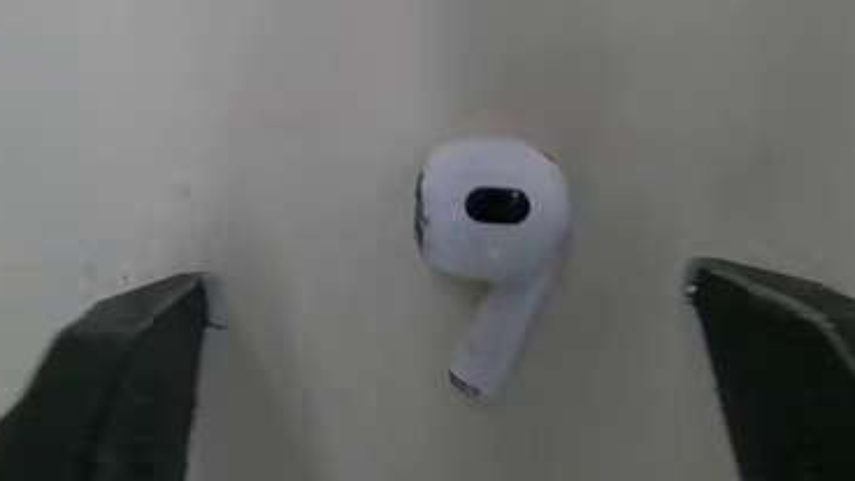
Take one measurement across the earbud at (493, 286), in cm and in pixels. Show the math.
Real span ~ 2.9 cm
Endpoints: (493, 138), (493, 393)
Span in the image = 393 - 138 = 255 px
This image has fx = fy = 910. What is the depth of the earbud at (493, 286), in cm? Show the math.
Distance from the camera = focal length * real span / span in the image = 910 * 2.9 / 255 = 10.3 cm
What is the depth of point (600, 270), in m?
0.101
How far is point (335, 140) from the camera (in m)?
0.098
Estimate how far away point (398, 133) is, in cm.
9.8
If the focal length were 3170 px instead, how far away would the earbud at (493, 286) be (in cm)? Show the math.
Distance from the camera = focal length * real span / span in the image = 3170 * 2.9 / 255 = 36.1 cm
